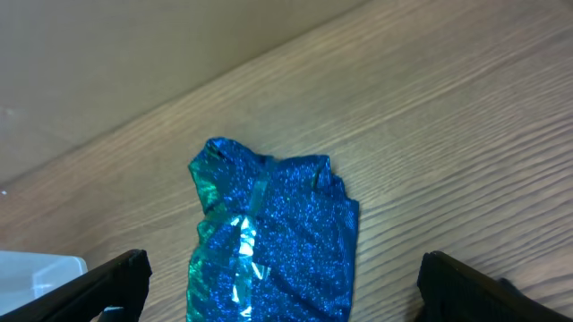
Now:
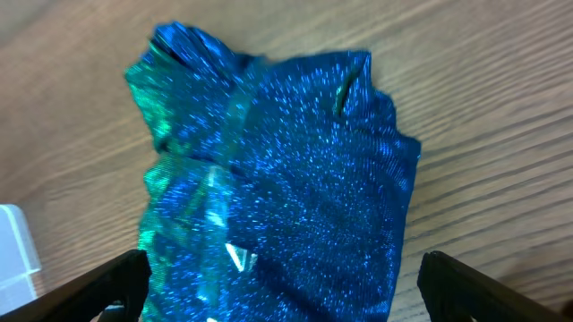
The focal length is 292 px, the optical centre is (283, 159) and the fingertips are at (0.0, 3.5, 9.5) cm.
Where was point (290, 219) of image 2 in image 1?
[290, 245]
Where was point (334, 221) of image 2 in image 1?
[314, 246]
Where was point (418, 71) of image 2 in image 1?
[358, 164]
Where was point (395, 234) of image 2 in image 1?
[348, 252]
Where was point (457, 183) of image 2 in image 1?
[384, 227]
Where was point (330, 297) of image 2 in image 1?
[313, 294]
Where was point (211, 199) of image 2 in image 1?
[244, 236]
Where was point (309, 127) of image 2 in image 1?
[299, 194]
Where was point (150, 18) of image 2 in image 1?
[198, 131]
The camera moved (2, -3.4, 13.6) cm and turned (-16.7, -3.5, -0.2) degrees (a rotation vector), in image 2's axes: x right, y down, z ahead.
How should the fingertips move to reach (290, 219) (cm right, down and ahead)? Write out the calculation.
Same point in image 1: (290, 245)
Lens distortion: small
With the camera's turn undone = (290, 245) rotated by (16.7, 3.5, 0.2) degrees = (307, 158)
Disparity in y = 158 − 219 = -61 px
Pixels from centre = 158 − 159 = -1 px
Depth = (focal length × move down − pixels from centre × move ahead) ÷ disparity = (292 × (-3.4) − (-1) × 13.6) ÷ (-61) = (-992.8 − (-13.6)) ÷ (-61) = -979.2 ÷ (-61) = 16.1 cm
Right of the camera = (x − centre x) × depth ÷ focal length = (290 − 283) × 16.1 ÷ 292 = 0.4 cm
Down from the camera = (y − centre y) × depth ÷ focal length = (219 − 159) × 16.1 ÷ 292 = 3.3 cm
Offset = (right, down, depth) − fingertips = (0.4, 3.3, 16.1) − (0.0, 3.5, 9.5) = (0.4, -0.2, 6.6) cm
Between the fingers? no
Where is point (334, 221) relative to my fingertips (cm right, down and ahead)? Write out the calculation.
Same point in image 1: (314, 246)
Lens distortion: small
With the camera's turn undone = (314, 246) rotated by (16.7, 3.5, 0.2) degrees = (330, 159)
Disparity in y = 159 − 221 = -62 px
Pixels from centre = 159 − 159 = 0 px
Depth = (focal length × move down − pixels from centre × move ahead) ÷ disparity = (292 × (-3.4) − 0 × 13.6) ÷ (-62) = (-992.8 − 0) ÷ (-62) = -992.8 ÷ (-62) = 16.0 cm
Right of the camera = (x − centre x) × depth ÷ focal length = (334 − 283) × 16.0 ÷ 292 = 2.8 cm
Down from the camera = (y − centre y) × depth ÷ focal length = (221 − 159) × 16.0 ÷ 292 = 3.4 cm
Offset = (right, down, depth) − fingertips = (2.8, 3.4, 16.0) − (0.0, 3.5, 9.5) = (2.8, -0.1, 6.5) cm
Between the fingers? no
